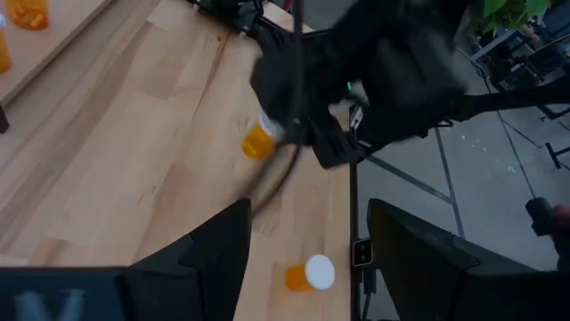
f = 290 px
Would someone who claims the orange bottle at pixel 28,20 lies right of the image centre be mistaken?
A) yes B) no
A) yes
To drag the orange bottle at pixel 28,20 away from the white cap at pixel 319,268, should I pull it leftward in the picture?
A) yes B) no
A) yes
